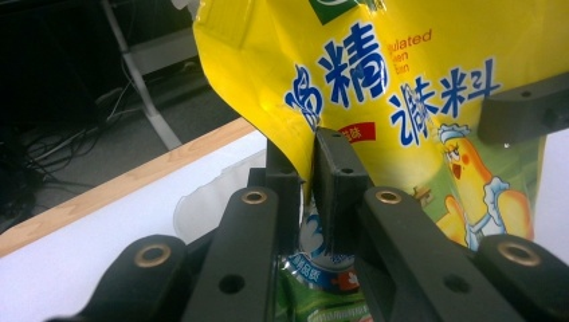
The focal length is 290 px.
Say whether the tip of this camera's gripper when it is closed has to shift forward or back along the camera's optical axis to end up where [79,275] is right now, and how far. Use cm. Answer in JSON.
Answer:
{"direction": "forward", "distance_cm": 14.0}

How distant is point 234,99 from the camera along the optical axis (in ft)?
0.270

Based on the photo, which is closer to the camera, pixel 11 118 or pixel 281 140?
pixel 281 140

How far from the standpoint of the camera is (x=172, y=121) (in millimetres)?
1603

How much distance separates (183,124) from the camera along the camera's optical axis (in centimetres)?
157.9

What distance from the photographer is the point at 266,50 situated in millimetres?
86

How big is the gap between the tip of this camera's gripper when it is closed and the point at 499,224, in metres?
0.094

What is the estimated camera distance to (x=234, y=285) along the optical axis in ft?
0.174

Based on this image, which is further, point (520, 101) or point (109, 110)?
point (109, 110)

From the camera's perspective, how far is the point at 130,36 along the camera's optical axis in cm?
140.2

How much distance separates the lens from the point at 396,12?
89 millimetres

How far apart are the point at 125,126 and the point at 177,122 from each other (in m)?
0.286

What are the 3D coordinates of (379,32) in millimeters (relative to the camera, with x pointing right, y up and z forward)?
(30, 41, 92)

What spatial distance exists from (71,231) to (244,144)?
0.652 feet

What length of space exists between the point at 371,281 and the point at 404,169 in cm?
3.7

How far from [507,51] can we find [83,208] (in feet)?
1.280

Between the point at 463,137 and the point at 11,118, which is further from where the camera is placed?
the point at 11,118

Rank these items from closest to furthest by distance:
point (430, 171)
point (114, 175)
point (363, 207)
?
point (363, 207) < point (430, 171) < point (114, 175)

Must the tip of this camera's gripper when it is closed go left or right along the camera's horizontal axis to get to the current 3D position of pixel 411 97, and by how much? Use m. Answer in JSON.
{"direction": "right", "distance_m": 0.035}

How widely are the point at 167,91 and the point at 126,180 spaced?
158.7 centimetres

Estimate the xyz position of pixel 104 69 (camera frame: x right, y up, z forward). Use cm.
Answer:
(-94.7, 48.4, 151.6)

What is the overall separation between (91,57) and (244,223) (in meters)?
1.776

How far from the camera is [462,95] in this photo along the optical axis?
9.8 cm

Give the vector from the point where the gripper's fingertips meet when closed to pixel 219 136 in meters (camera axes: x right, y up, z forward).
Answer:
(-0.094, 0.030, 0.291)

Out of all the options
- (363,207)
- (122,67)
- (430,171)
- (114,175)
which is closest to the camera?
(363,207)

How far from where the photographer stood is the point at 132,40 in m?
1.413

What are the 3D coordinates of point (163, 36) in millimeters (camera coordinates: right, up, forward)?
(-627, 641, 1493)
